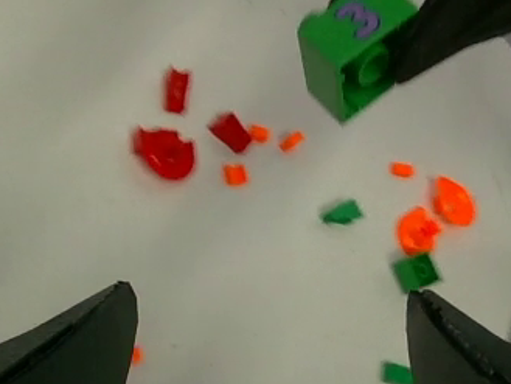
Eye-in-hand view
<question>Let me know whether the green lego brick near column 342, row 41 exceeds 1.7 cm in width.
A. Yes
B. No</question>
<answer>A</answer>
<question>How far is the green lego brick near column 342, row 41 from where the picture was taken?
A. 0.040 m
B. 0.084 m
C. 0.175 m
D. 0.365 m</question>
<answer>C</answer>
